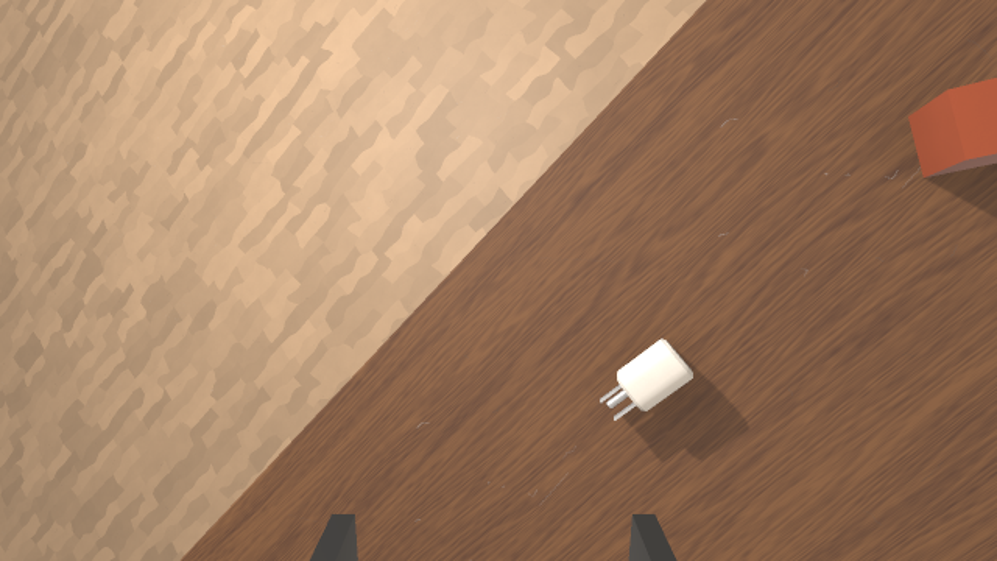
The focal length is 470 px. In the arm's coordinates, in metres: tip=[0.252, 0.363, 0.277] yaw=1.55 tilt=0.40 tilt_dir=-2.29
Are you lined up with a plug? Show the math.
Plug: pixel (650, 377)
Going straight down, the gripper lands at: (594, 375)
Error right in the image ~ 0.034 m
Error up in the image ~ 0.006 m
Image right, in the arm's axes = (cos(yaw), sin(yaw)) = (cos(1.55), sin(1.55)) = (0.021, 1.000)
Image up, in the arm's axes = (-sin(yaw), cos(yaw)) = (-1.000, 0.021)
Move = error right * image right + error up * image up = 0.034 * (0.021, 1.000) + 0.006 * (-1.000, 0.021) = (-0.005, 0.034) m
Target = tip + move = (0.252, 0.363) + (-0.005, 0.034) = (0.247, 0.397) m
Length of the move = sqrt((-0.005)**2 + 0.034**2) = 0.034 m
Lined up (within 0.02 m)? 0.034 >= 0.02, so no
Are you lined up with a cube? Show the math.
Cube: pixel (957, 130)
Going straight down, the gripper lands at: (594, 375)
Error right in the image ~ 0.173 m
Error up in the image ~ 0.130 m
Image right, in the arm's axes = (cos(yaw), sin(yaw)) = (cos(1.55), sin(1.55)) = (0.021, 1.000)
Image up, in the arm's axes = (-sin(yaw), cos(yaw)) = (-1.000, 0.021)
Move = error right * image right + error up * image up = 0.173 * (0.021, 1.000) + 0.130 * (-1.000, 0.021) = (-0.126, 0.176) m
Target = tip + move = (0.252, 0.363) + (-0.126, 0.176) = (0.126, 0.539) m
Length of the move = sqrt((-0.126)**2 + 0.176**2) = 0.216 m
Lined up (within 0.02 m)? 0.216 >= 0.02, so no
